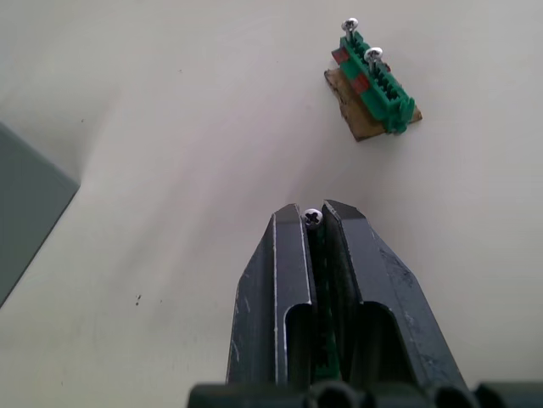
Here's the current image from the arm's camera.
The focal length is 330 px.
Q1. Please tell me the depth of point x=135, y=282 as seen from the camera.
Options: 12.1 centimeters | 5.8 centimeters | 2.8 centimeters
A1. 12.1 centimeters

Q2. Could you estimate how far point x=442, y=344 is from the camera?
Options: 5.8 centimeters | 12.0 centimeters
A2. 5.8 centimeters

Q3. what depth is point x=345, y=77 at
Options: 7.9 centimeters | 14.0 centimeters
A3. 14.0 centimeters

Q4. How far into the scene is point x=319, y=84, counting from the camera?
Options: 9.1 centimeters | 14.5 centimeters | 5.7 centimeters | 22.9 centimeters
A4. 14.5 centimeters

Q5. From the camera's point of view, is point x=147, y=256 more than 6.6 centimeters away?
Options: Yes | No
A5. Yes

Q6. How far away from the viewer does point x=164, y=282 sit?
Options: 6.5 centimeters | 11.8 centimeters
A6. 11.8 centimeters

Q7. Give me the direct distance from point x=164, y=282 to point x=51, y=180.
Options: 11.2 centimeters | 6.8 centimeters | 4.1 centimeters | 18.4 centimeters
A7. 6.8 centimeters

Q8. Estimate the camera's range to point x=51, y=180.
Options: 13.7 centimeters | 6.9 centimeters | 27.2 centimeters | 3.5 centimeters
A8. 13.7 centimeters

